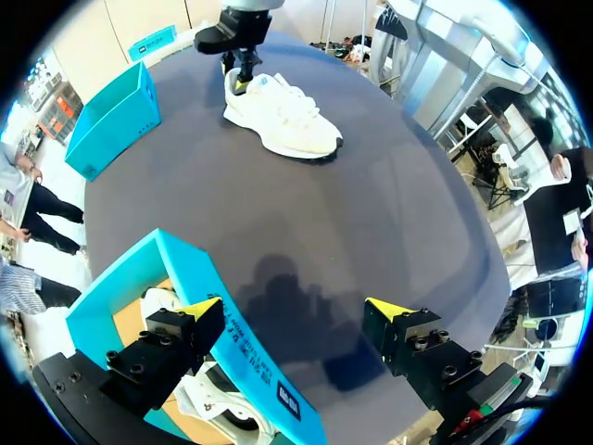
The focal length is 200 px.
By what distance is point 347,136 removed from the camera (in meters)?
0.396

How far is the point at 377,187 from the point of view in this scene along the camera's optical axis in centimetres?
36.2

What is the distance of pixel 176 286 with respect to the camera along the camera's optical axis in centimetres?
15.7

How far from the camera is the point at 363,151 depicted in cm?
38.6

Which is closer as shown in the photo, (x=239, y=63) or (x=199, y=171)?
(x=199, y=171)

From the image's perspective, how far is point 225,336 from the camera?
17.8cm

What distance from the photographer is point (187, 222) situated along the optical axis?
32.2 cm

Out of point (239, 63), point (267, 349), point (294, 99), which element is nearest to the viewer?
point (267, 349)

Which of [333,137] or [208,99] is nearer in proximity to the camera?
[333,137]

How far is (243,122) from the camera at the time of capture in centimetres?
36.2

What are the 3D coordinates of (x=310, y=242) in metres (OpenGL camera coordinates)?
(0.026, -0.025, -0.324)

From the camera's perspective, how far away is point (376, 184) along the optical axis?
0.363 metres

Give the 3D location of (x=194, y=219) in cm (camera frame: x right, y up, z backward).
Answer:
(-18.4, 1.4, -32.4)

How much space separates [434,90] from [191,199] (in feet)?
3.014

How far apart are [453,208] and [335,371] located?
1.455 ft

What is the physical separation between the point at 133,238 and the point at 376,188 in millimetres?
509

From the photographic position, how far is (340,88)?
1.491 feet

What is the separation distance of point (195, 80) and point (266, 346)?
767mm

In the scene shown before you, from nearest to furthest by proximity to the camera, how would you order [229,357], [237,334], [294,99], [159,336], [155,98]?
[159,336], [229,357], [237,334], [294,99], [155,98]

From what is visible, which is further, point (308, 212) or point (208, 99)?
point (208, 99)

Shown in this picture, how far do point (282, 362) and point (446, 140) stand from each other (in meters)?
2.257

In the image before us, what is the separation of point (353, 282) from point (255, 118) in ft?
1.145

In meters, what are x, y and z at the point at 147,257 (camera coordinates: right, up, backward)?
(-0.179, -0.037, -0.188)
